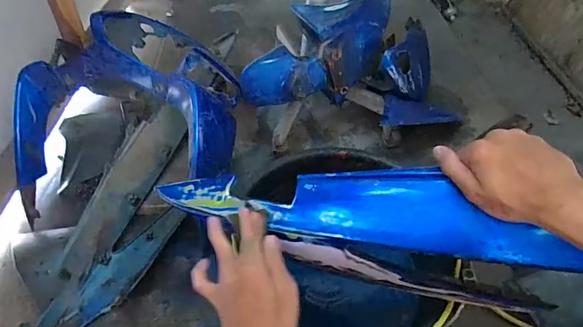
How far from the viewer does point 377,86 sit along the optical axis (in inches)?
39.62

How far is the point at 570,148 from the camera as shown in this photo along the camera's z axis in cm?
107.3

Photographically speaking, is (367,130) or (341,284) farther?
(367,130)

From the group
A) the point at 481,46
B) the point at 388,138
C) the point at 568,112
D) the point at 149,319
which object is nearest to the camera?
the point at 149,319

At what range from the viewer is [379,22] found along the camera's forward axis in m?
0.934

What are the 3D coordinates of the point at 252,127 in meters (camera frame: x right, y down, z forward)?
(-0.101, -0.093, 1.044)

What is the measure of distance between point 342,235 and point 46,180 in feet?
2.709

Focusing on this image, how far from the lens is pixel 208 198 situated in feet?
1.830

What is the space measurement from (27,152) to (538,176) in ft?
2.810

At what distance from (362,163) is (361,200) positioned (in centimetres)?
21.5

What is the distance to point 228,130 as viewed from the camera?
2.674ft

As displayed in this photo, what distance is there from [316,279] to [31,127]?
0.629 metres

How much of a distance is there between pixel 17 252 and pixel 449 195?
2.608 ft

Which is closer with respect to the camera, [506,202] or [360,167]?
[506,202]

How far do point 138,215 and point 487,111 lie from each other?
0.928 metres

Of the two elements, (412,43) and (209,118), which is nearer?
(209,118)

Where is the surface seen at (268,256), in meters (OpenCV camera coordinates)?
(-0.025, 0.102, 0.445)

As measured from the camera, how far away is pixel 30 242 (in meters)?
0.858

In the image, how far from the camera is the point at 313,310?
0.630 m

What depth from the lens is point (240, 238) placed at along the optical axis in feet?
1.596

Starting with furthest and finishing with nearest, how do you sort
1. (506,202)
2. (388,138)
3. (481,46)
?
(481,46) > (388,138) > (506,202)

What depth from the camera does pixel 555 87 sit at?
1237 millimetres

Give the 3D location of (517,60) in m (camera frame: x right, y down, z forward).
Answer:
(0.724, -0.329, 1.305)
